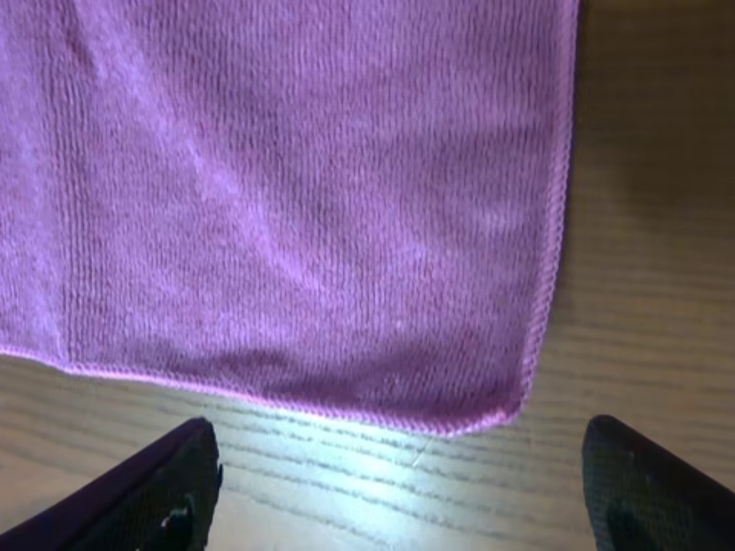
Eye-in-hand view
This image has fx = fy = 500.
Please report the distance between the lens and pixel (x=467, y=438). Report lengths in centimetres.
16.3 cm.
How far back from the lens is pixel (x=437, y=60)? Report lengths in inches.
5.3 in.
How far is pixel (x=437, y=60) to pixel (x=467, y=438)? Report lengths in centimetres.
11.7 cm.
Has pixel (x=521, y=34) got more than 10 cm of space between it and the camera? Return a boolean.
True
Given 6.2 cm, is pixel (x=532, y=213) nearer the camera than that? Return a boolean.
False
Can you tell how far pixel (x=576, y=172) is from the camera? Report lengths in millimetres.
135 mm.
